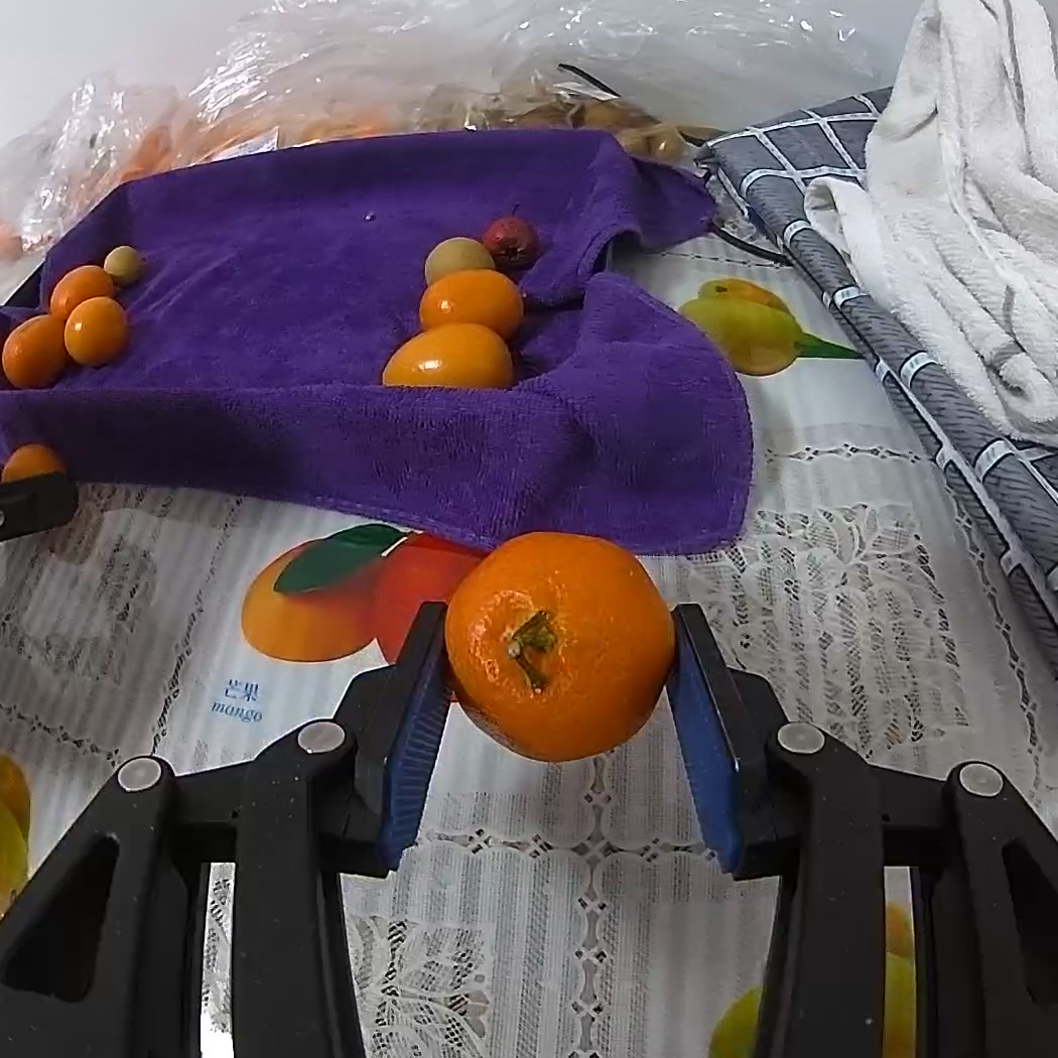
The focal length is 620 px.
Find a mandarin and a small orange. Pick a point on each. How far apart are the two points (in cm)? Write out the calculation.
Mandarin: pixel (30, 356), depth ≈ 21.2 cm
Small orange: pixel (561, 642), depth ≈ 9.7 cm
Gap in the image plane ≈ 26.5 cm
Depth gap = 21.2 − 9.7 = 11.5 cm
Straight-line distance = √(gap in the image plane² + depth gap²) = √(26.5² + 11.5²) = 28.9 cm
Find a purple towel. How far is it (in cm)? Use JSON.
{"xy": [276, 296], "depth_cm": 25.6}
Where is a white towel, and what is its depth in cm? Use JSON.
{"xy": [1038, 278], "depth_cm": 15.8}
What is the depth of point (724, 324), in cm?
24.0
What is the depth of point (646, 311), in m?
0.182
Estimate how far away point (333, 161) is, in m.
0.303
